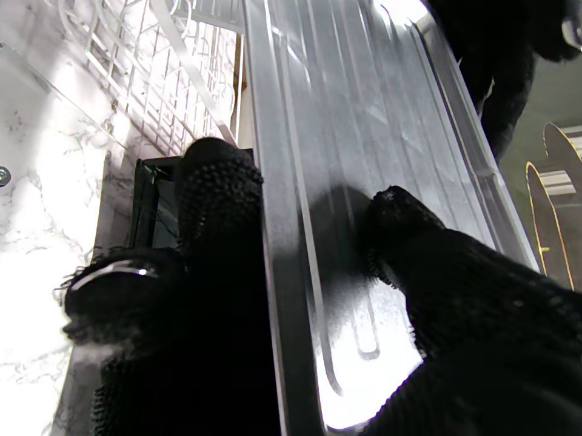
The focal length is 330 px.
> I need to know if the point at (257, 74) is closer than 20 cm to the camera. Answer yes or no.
Yes
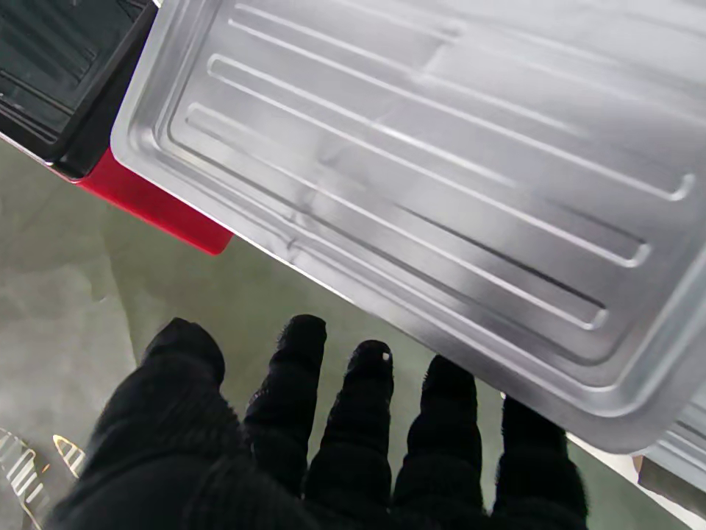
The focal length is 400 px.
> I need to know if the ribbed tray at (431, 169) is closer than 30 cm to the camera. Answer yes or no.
Yes
